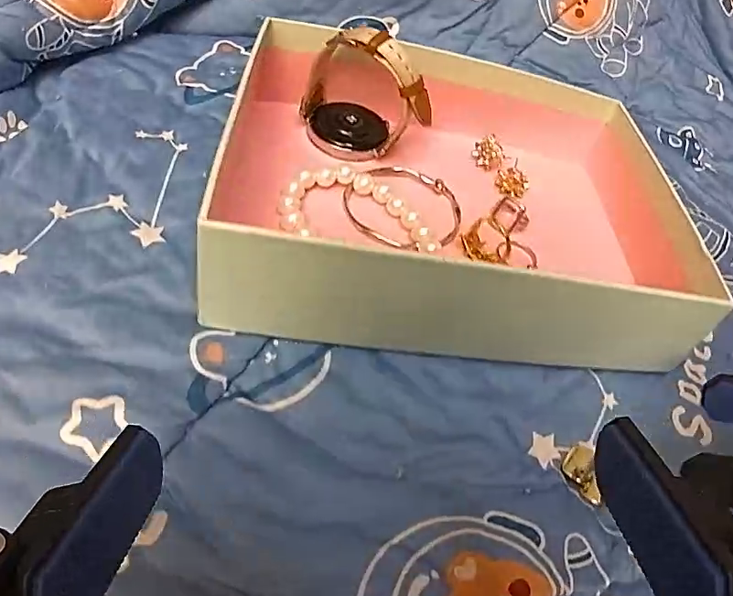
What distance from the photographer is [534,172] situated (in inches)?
11.54

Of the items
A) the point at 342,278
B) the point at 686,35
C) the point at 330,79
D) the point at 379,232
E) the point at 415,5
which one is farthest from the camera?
the point at 686,35

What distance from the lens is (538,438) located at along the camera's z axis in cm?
19.1

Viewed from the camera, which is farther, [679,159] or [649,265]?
[679,159]

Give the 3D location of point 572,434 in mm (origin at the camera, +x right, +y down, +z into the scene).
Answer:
(76, 51, 195)

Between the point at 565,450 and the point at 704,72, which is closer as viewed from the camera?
the point at 565,450

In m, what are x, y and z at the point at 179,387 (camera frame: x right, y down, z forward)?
(-0.058, 0.029, 0.168)

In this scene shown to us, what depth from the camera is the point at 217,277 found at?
0.167 meters

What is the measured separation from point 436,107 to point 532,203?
72mm

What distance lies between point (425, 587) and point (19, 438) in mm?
124

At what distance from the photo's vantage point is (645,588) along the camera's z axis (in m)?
0.157

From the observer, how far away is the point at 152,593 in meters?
0.125

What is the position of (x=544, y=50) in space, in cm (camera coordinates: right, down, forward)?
(12.6, -17.4, 35.6)

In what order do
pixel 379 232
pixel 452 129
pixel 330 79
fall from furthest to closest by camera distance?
pixel 452 129 > pixel 330 79 > pixel 379 232

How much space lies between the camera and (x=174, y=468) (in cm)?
15.1

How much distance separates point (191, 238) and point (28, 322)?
0.231 feet

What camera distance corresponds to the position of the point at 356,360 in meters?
0.194

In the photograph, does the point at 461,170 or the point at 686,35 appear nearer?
the point at 461,170

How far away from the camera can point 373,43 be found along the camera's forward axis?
22.6cm

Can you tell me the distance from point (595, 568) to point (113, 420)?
0.160 m

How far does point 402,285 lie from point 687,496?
0.108 m

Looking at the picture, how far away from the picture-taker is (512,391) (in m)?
0.201

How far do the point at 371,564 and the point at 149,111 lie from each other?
216 mm
